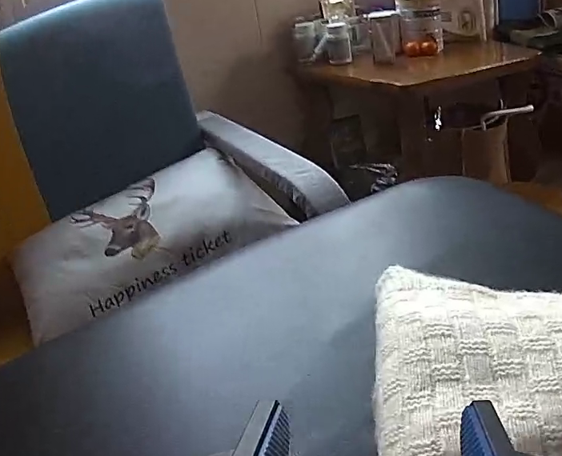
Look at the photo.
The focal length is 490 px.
The distance between the lens and the spot at x=185, y=389 is 44 cm.
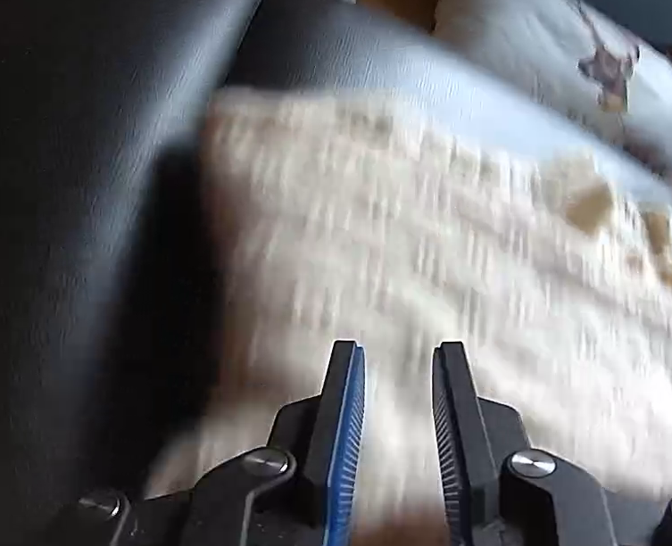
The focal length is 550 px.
The distance between the lens and the spot at x=190, y=508 is 8 cm.
